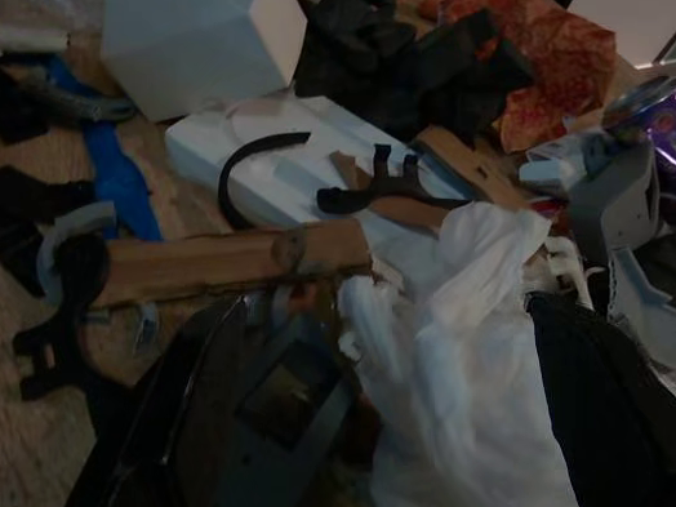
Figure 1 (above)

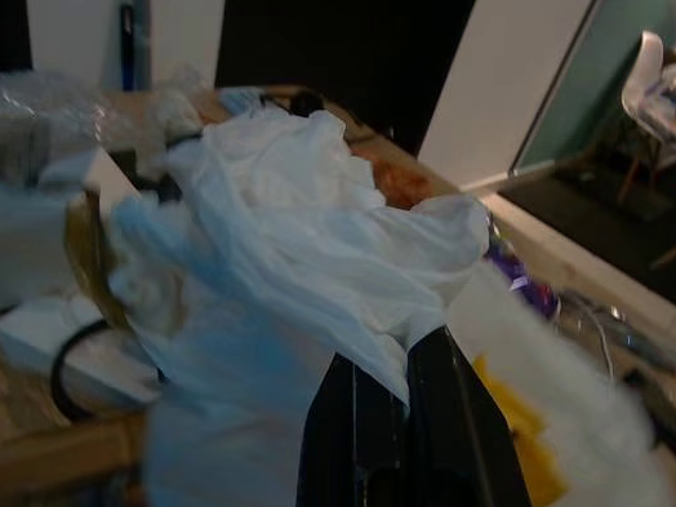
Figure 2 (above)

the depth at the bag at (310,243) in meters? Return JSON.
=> {"result_m": 0.101}
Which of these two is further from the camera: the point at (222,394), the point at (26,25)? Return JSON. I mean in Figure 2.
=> {"result": "point at (26,25)"}
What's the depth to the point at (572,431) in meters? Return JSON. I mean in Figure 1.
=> {"result_m": 0.088}
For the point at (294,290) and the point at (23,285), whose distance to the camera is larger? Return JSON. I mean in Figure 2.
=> {"result": "point at (23,285)"}
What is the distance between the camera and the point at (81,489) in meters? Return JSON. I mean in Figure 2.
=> {"result_m": 0.242}
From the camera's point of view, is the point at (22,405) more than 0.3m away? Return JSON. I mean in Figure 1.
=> {"result": false}
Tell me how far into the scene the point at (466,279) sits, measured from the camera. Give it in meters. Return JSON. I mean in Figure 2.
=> {"result_m": 0.106}
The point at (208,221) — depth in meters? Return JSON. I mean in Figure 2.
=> {"result_m": 0.109}
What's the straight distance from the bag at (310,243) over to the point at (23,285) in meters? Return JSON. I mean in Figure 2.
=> {"result_m": 0.260}
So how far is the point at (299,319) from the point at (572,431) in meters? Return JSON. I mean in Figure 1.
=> {"result_m": 0.131}
